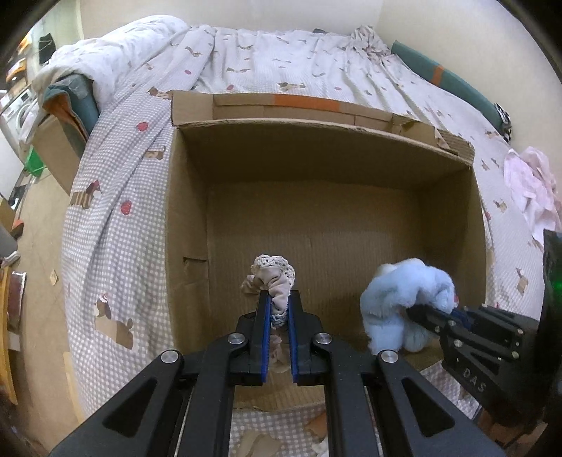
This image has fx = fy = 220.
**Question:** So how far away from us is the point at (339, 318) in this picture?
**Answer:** 20.9 cm

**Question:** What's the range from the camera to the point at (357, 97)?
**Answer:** 47.1 cm

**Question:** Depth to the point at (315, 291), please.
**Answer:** 21.3 cm

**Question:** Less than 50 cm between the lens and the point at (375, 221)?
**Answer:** yes

